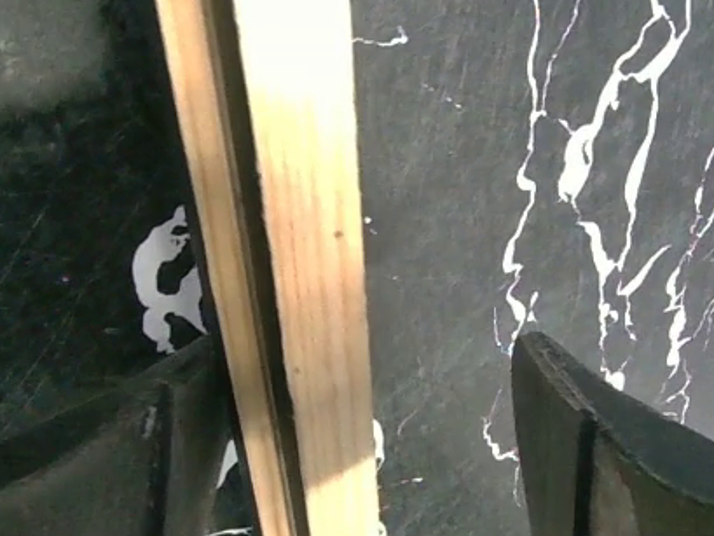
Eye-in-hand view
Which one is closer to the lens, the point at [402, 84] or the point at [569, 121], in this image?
point at [402, 84]
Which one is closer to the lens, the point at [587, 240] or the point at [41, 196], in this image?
point at [41, 196]
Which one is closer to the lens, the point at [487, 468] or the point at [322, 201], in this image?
point at [322, 201]
